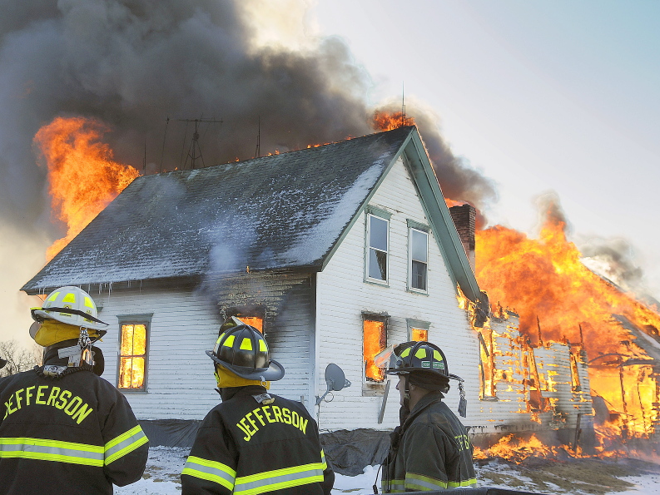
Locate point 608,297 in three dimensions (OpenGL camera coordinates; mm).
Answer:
(9701, -1739, -23356)

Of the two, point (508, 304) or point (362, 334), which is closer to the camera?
point (362, 334)

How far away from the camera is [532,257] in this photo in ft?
69.7

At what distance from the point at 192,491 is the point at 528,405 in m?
18.6

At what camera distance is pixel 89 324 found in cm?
379

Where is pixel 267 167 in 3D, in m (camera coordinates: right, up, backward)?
(-1.76, 2.25, -18.55)

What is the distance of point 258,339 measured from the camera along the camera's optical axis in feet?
11.3

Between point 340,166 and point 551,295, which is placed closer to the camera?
point 340,166

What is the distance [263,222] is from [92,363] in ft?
39.9

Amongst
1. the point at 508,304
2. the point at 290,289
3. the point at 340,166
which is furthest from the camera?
the point at 508,304

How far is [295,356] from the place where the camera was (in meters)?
13.9

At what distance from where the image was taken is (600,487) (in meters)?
14.4

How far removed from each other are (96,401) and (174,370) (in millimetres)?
12304

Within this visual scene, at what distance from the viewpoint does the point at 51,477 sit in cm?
330

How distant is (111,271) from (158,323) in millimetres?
2036

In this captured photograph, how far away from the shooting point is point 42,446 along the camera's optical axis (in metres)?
3.34

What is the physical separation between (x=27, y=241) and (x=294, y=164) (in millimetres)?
20914

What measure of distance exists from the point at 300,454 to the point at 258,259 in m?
11.2

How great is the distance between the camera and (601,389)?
24139mm

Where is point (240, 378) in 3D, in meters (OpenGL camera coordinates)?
(-0.45, -0.66, -3.31)

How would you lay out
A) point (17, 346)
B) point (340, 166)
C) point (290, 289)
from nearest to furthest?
point (290, 289)
point (340, 166)
point (17, 346)

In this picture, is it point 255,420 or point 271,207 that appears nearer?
point 255,420

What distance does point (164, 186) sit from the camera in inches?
794
